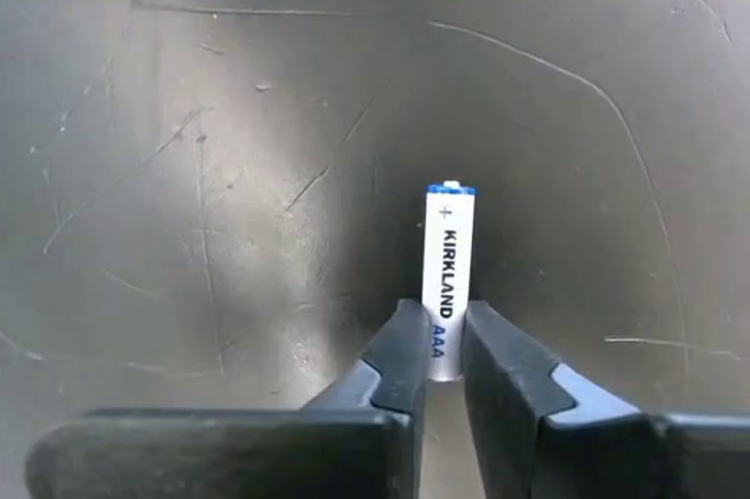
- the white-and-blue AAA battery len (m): 0.043
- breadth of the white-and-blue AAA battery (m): 0.010
